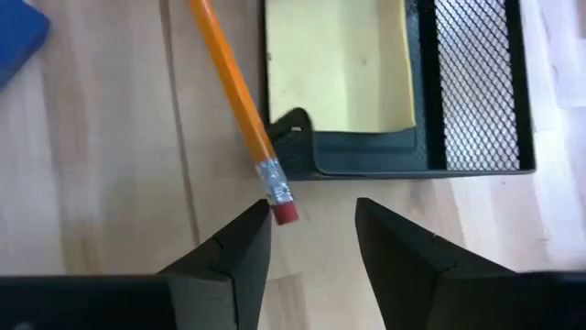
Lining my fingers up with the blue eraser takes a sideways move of 0.10 metres to the left.
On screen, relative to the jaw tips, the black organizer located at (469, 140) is higher.
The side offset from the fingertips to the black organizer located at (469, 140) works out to 0.08 metres to the right.
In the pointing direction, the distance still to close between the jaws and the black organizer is 0.05 metres.
